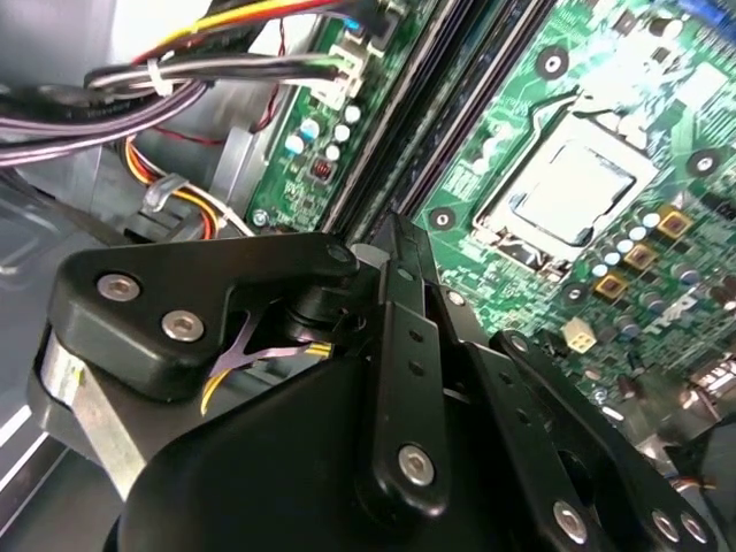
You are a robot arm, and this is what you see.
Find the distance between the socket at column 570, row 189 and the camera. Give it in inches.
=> 7.3 inches
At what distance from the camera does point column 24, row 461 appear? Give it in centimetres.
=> 14.7 centimetres
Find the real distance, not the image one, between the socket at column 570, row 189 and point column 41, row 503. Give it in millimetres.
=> 247 millimetres
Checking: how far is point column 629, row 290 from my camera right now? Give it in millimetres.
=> 214 millimetres
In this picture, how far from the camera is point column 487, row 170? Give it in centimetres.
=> 19.1 centimetres
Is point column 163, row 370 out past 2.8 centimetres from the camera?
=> Yes
